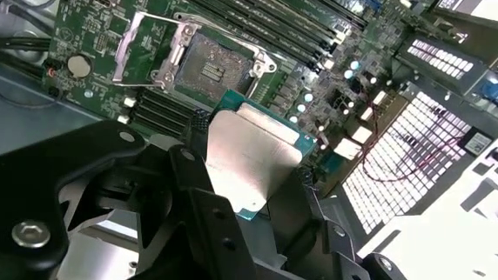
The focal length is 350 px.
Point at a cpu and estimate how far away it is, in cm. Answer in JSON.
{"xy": [249, 154], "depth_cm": 14.7}
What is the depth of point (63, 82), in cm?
32.9
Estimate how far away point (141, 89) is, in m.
0.332
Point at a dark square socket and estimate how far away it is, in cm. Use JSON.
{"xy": [213, 65], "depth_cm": 31.9}
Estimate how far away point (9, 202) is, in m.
0.066
